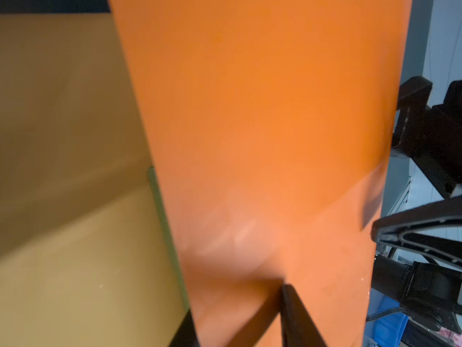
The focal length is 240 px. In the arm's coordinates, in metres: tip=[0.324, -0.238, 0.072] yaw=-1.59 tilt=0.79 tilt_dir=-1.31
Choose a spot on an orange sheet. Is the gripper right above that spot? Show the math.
Orange sheet: pixel (264, 51)
Going straight down, the gripper lands at: (246, 303)
Offset right in the picture ≈ -0.010 m, ignoring height (the point only appears right of the landing spot because of the viewpoint)
Offset up in the picture ≈ 0.085 m
Picture right, in the arm's axes = (cos(yaw), sin(yaw)) = (cos(-1.59), sin(-1.59)) = (-0.019, -1.000)
Picture up, in the arm's axes = (-sin(yaw), cos(yaw)) = (1.000, -0.019)
Move = offset right × picture right + offset up × picture up = -0.010 × (-0.019, -1.000) + 0.085 × (1.000, -0.019) = (0.085, 0.008) m
Goal = tip + move = (0.324, -0.238) + (0.085, 0.008) = (0.409, -0.230) m
Length of the move = √(0.085² + 0.008²) = 0.085 m
Lined up (within 0.02 m)? 0.085 ≥ 0.02, so no
